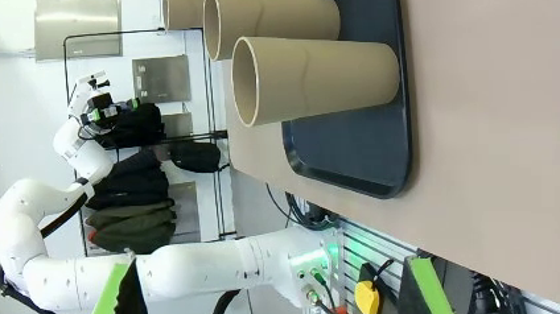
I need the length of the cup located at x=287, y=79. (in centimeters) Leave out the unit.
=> 17.1
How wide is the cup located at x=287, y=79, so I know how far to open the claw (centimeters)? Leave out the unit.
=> 7.0
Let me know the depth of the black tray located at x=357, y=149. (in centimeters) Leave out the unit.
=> 58.4
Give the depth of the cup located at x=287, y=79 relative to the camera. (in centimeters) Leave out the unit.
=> 42.8
